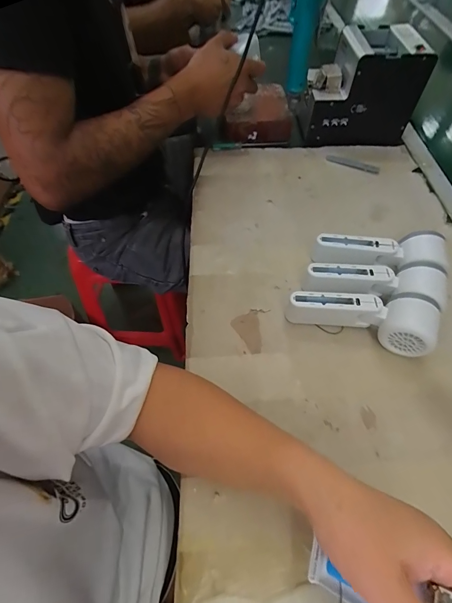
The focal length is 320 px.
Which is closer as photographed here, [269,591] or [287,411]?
[269,591]

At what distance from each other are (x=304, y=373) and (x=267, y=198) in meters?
0.292

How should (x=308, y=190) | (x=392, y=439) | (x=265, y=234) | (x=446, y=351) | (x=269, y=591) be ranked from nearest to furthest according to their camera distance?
(x=269, y=591), (x=392, y=439), (x=446, y=351), (x=265, y=234), (x=308, y=190)

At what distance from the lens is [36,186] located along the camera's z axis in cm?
42.7

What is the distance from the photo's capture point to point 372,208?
50.3 cm

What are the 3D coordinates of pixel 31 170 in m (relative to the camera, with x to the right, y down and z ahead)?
(-0.246, -0.165, 0.401)

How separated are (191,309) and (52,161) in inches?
9.97

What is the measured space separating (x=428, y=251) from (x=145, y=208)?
0.522 meters

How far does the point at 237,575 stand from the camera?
0.854 feet

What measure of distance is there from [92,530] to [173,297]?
77.5 centimetres

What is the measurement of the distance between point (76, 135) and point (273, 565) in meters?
0.494

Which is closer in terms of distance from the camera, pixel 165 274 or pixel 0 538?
pixel 0 538

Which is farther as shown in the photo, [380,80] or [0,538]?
[380,80]

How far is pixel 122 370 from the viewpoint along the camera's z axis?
27.7 cm

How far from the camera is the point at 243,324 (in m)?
0.391

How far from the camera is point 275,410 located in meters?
0.331

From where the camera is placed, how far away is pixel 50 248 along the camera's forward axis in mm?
1556

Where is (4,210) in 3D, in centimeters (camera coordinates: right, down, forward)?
(-110.9, -45.4, 158.4)

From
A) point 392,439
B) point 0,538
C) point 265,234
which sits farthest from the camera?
point 265,234

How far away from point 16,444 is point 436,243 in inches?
18.30

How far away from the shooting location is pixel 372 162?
1.842 ft

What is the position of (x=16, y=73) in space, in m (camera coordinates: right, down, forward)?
(-0.233, -0.253, 0.352)

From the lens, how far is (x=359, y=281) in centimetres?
38.3
